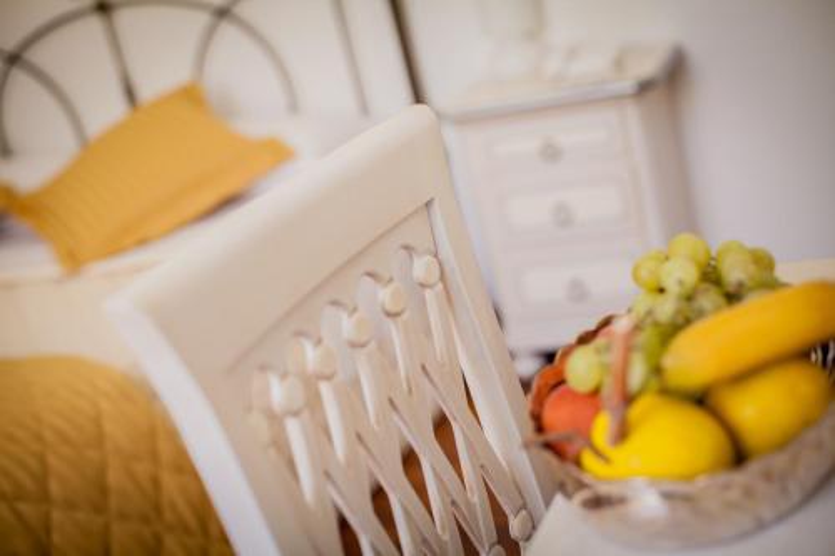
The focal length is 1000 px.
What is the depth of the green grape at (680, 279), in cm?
70.4
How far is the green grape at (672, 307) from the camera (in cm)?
66.7
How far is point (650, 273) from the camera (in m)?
0.75
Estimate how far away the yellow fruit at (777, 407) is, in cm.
60.0
